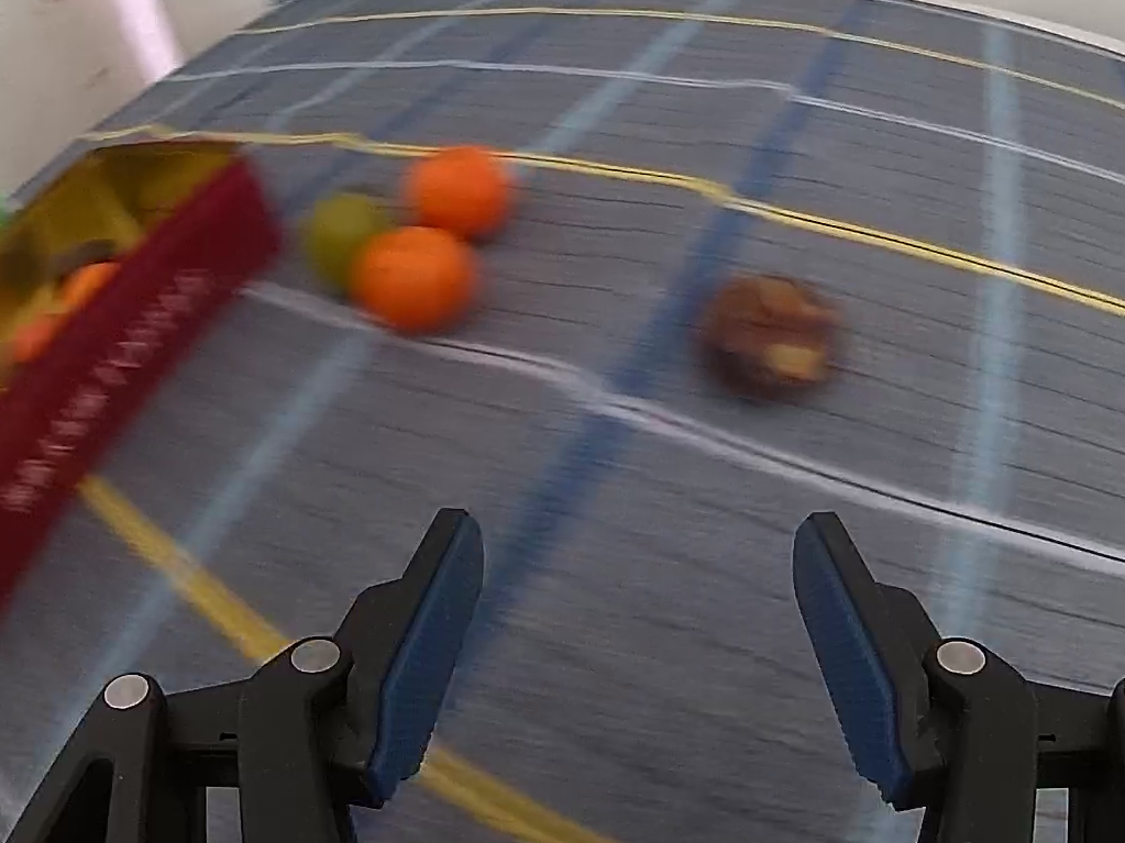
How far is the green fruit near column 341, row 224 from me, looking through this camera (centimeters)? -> As far as I can tell, the green fruit near column 341, row 224 is 22.8 centimeters from the camera.
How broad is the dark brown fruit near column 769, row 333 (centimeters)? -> The dark brown fruit near column 769, row 333 has a width of 3.9 centimeters.
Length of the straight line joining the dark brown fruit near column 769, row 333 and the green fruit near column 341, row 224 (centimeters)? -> From the dark brown fruit near column 769, row 333 to the green fruit near column 341, row 224 it is 15.5 centimeters.
